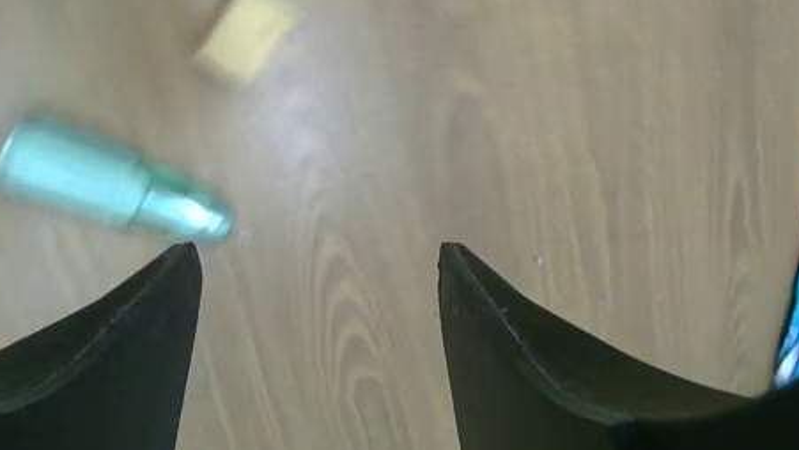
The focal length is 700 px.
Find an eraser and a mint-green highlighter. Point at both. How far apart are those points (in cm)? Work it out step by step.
Eraser: at (259, 16), depth ≈ 24.1 cm
Mint-green highlighter: at (59, 163), depth ≈ 23.8 cm
Gap across the image ≈ 8.5 cm
Depth gap = 24.1 - 23.8 = 0.3 cm
Straight-line distance = √(gap across the image² + depth gap²) = √(8.5² + 0.3²) = 8.5 cm
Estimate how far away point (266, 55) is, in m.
0.259
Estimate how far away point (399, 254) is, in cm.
30.3
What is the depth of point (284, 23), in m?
0.244
